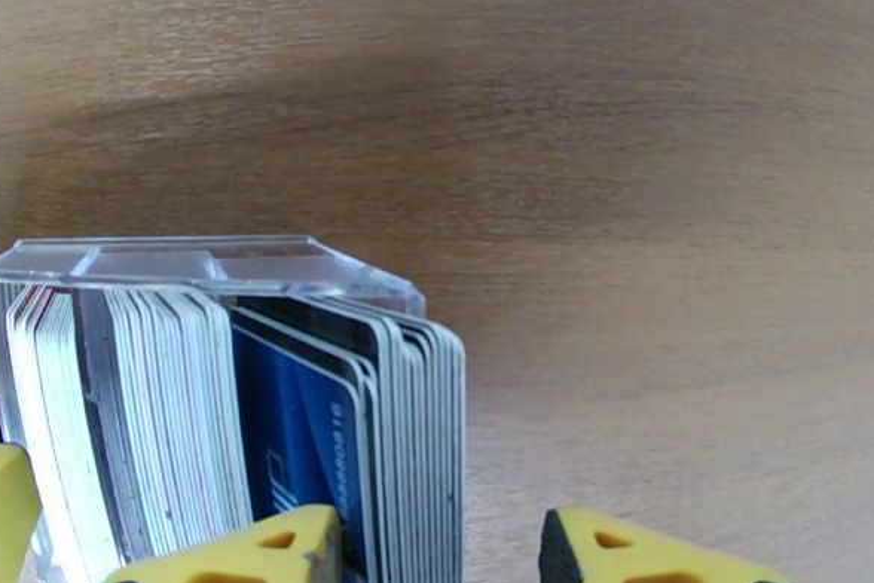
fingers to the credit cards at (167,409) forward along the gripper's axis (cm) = 1.3
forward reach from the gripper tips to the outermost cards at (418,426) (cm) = 0.6
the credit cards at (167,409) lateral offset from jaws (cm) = left: 5.6
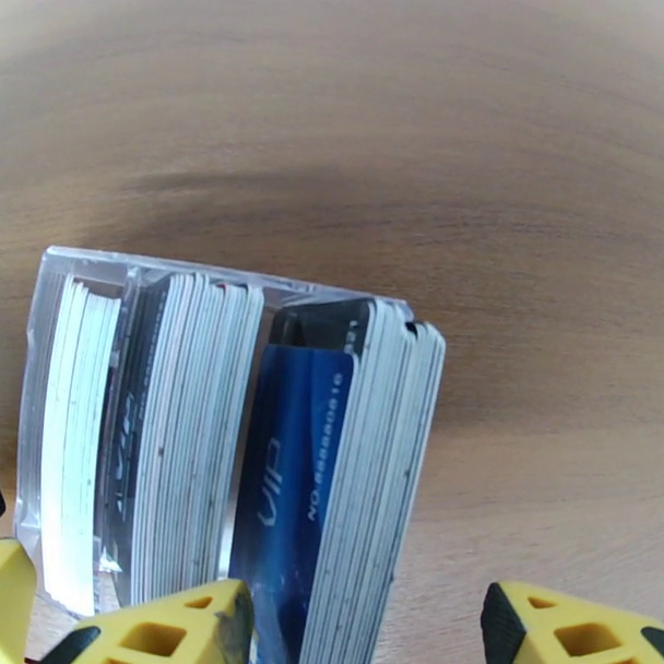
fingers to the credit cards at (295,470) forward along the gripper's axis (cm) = 1.4
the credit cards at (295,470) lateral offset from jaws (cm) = left: 2.1
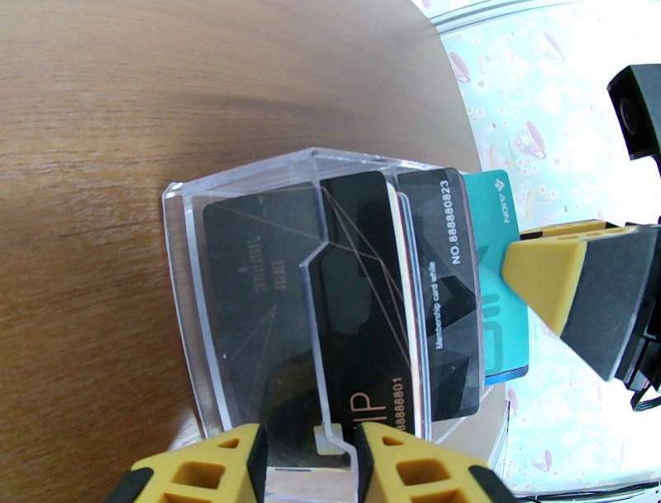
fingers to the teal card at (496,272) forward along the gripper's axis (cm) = 5.2
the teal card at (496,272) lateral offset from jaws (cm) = right: 7.2
